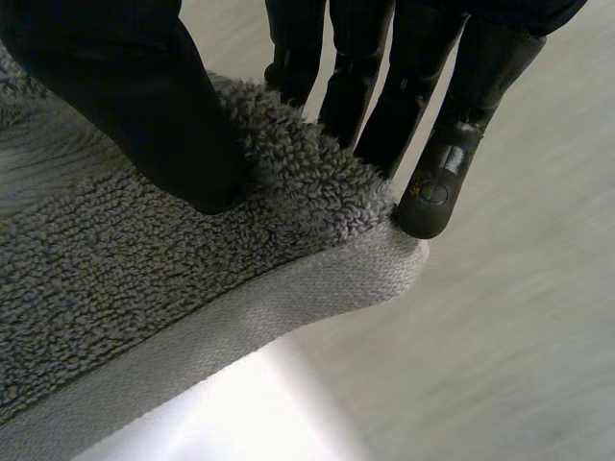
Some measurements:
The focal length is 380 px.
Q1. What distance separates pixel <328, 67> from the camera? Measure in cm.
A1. Somewhere near 51.9 cm.

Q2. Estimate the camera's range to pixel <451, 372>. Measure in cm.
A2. Looks like 52.3 cm.

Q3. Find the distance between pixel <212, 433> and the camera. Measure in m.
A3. It's about 0.390 m away.

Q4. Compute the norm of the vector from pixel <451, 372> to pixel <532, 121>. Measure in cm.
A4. The distance is about 35.0 cm.

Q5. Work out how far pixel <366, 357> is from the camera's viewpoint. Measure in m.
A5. Pixel <366, 357> sits about 0.546 m away.

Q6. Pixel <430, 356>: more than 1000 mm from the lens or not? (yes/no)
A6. No.

